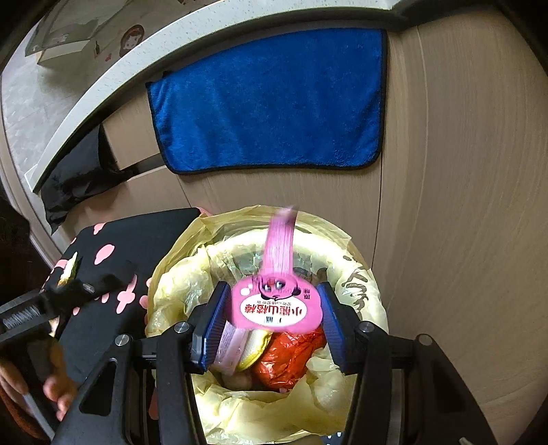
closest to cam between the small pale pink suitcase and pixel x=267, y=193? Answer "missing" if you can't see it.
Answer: missing
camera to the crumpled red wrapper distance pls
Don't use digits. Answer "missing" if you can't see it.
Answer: Twenty-two centimetres.
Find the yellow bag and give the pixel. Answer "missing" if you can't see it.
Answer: x=212, y=274
